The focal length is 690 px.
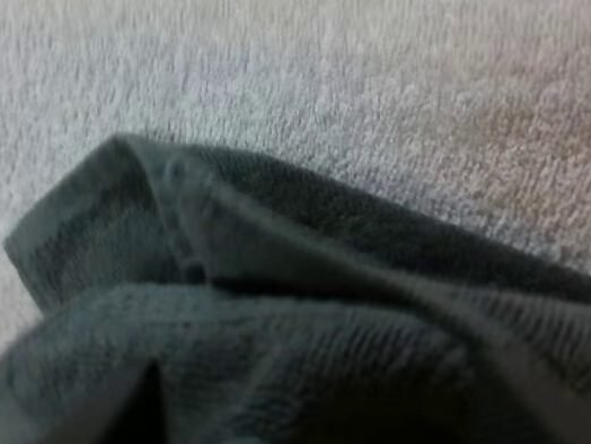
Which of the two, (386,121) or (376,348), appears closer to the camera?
(376,348)

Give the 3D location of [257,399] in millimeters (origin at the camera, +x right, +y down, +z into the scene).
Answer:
(-7, 31, 119)

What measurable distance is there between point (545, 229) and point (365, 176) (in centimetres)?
6.4

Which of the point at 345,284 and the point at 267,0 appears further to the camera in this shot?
the point at 267,0

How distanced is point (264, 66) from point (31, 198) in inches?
4.32

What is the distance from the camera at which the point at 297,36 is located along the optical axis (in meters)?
0.27

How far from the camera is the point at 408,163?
0.25 metres

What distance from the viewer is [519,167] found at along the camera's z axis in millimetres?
241

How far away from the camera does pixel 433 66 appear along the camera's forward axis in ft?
0.84

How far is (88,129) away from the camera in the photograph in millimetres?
282

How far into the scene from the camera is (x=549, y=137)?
0.791 ft

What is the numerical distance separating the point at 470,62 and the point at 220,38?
0.10m

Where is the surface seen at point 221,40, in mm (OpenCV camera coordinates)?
(-30, -73, 278)

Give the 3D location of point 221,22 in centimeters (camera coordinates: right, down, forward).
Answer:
(-3.0, -8.0, 27.9)

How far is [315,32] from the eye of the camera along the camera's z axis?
26.9 centimetres

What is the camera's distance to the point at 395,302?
5.49 inches

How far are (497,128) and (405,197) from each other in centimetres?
4.0

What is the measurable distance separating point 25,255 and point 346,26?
0.15m

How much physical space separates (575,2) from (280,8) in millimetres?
108

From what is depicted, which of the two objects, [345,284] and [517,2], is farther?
[517,2]

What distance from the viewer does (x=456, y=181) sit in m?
0.24
